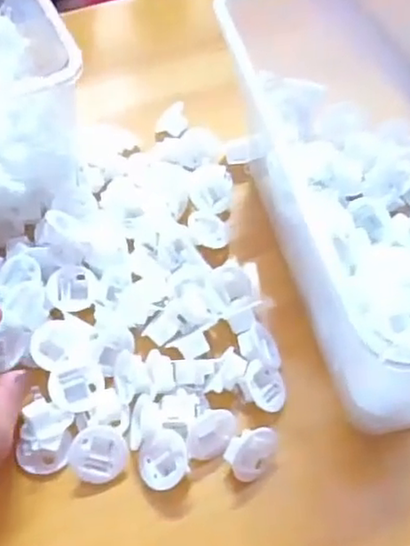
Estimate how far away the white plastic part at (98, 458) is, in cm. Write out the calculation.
Edges: (68, 454), (128, 454)
Physical size ~ 3.6 cm
Size in pixels = 128 - 68 = 60 px
Focal length ~ 650 px
Depth = focal length * physical size / size in pixels = 650 * 3.6 / 60 = 39.0 cm
